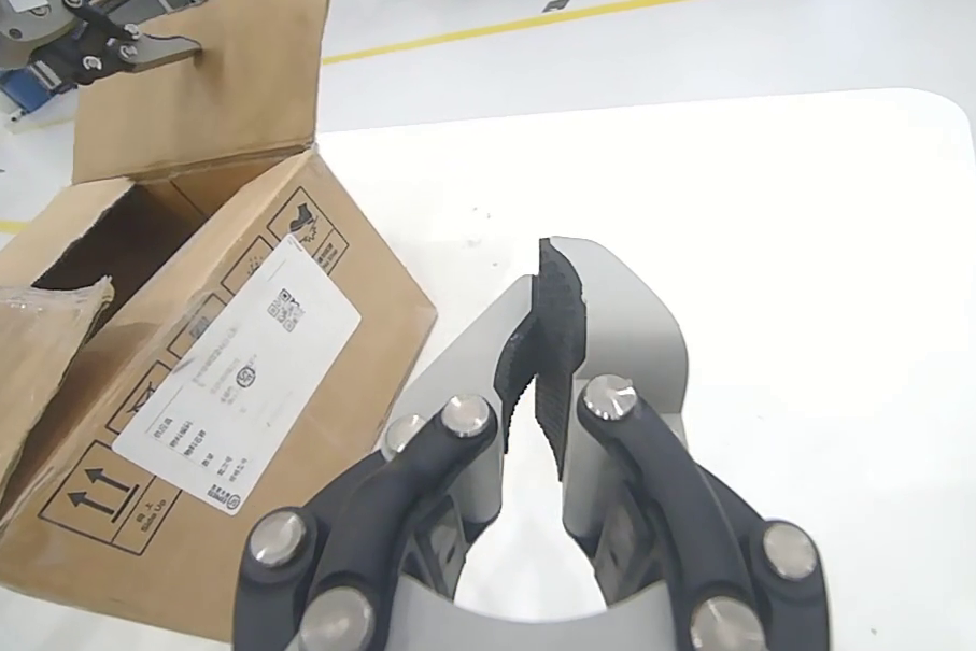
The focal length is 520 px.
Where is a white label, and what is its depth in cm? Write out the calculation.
Location: (235, 366)
Edges: (171, 482), (330, 279)
Size in pixels = sqrt((330 - 171)**2 + (482 - 279)**2) = 258 px
Real size ~ 12.4 cm
Depth = focal length * real size / size in pixels = 520 * 12.4 / 258 = 25.0 cm
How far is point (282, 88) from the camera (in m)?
0.319
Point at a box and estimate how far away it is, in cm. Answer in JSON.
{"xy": [230, 289], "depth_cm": 24.4}
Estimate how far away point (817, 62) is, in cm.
148.8
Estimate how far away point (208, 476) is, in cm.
23.0
